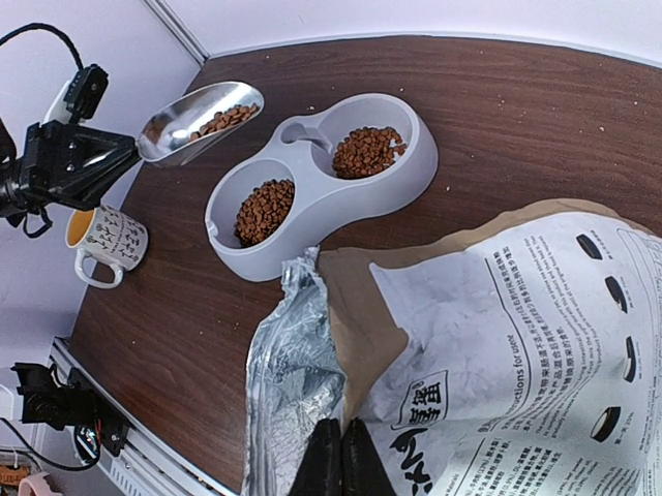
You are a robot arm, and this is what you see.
### Please report the distance between the lens and the spot at pixel (635, 175). [mm] Return JSON.
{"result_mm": 300}

### Please report the distance between the lens and the spot at pixel (39, 306). [mm] Return JSON.
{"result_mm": 507}

### Please report the distance between the lens and the spot at pixel (117, 205). [mm] Return JSON.
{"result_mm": 600}

### Please report the distance between the lens and the spot at pixel (92, 96). [mm] Return JSON.
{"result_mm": 276}

### Please report the distance between the lens and the spot at pixel (449, 176). [mm] Return JSON.
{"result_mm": 386}

### Please report the distance between the lens and the spot at pixel (354, 65). [mm] Return JSON.
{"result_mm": 515}

### depth of the spot at pixel (557, 175)
[mm] Return JSON.
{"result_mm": 339}

### Give the 3D distance separating the spot at pixel (92, 96) and the spot at pixel (635, 175). [mm] Return JSON.
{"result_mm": 603}

